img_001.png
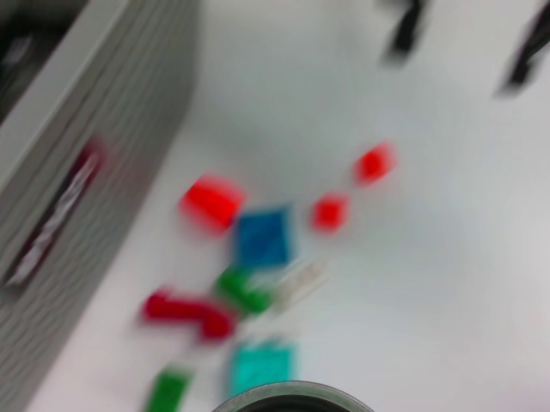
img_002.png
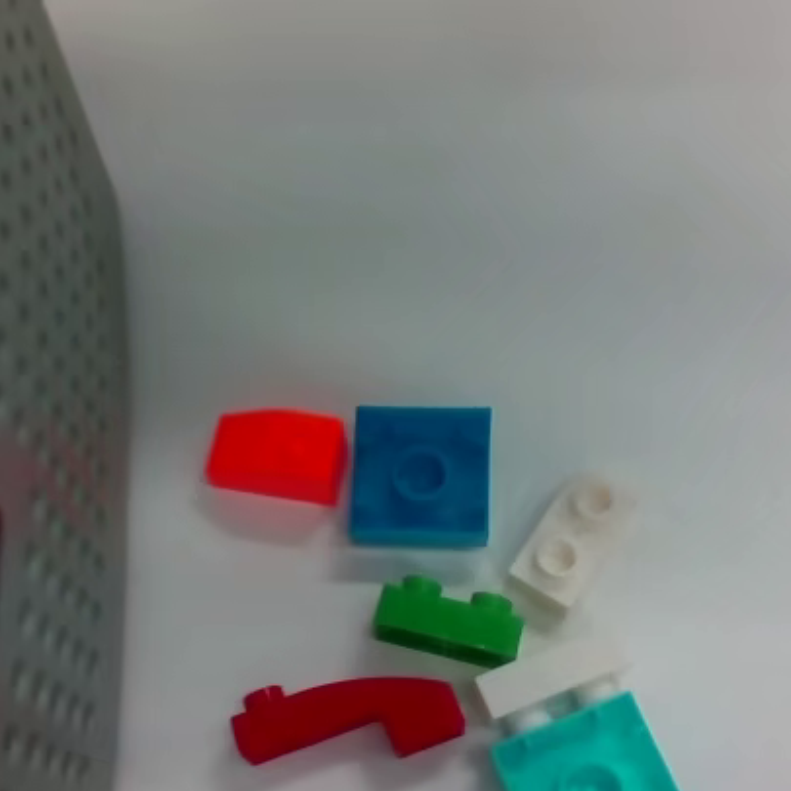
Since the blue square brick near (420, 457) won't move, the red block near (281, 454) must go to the right in the image to meet it.
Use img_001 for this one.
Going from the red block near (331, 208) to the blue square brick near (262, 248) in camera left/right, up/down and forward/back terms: 0.04 metres left, 0.02 metres down and 0.02 metres back.
